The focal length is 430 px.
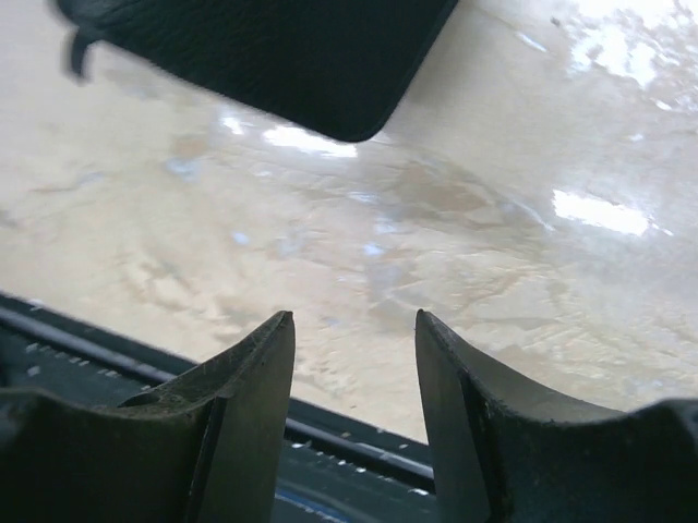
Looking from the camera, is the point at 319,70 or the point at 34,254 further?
the point at 34,254

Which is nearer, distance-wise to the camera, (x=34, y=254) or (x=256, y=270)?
(x=256, y=270)

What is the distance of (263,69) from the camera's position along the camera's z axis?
0.124 m

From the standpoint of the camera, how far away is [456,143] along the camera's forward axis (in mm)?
182

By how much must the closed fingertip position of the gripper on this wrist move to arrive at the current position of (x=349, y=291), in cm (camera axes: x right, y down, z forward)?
(-0.3, -0.5, 8.4)

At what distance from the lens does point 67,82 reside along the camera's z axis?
22.6cm

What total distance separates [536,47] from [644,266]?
0.102 m

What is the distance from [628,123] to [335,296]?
0.156 metres

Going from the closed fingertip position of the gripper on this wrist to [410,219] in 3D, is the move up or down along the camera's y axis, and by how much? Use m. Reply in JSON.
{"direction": "up", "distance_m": 0.041}

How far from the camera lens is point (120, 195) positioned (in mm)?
251

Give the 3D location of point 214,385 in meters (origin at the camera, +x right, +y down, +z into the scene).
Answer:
(-0.028, 0.023, 0.083)

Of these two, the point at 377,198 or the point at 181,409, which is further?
the point at 377,198

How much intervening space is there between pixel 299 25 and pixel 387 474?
0.273 m

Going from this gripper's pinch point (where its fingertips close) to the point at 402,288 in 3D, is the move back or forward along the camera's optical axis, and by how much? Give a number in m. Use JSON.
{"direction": "forward", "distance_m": 0.074}

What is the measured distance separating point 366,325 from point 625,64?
6.48 inches

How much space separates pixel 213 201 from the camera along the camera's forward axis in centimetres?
23.3

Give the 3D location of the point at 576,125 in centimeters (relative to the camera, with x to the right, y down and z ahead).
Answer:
(8.5, -5.6, 16.6)

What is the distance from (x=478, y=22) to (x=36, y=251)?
0.313 meters

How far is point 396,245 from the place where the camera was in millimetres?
213

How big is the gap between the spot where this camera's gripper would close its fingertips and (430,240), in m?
0.074

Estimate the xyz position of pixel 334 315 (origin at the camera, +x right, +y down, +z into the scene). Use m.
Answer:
(-0.013, 0.027, 0.244)

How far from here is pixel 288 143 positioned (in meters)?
0.205

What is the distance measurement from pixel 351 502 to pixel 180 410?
0.291 meters

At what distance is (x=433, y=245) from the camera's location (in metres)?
0.207

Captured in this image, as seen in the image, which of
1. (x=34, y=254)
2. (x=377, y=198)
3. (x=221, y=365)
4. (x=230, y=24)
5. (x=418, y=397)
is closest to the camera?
(x=221, y=365)

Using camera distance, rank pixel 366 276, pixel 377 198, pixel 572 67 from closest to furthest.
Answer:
pixel 572 67 → pixel 377 198 → pixel 366 276

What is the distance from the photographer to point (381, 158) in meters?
0.195
